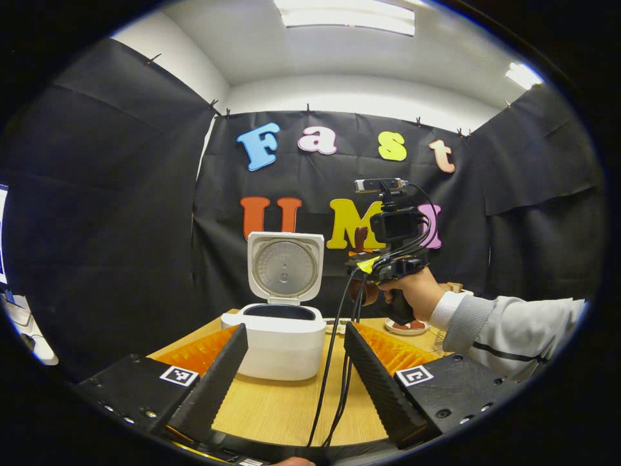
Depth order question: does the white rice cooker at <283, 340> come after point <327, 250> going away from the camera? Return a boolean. False
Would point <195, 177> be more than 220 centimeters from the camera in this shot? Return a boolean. False
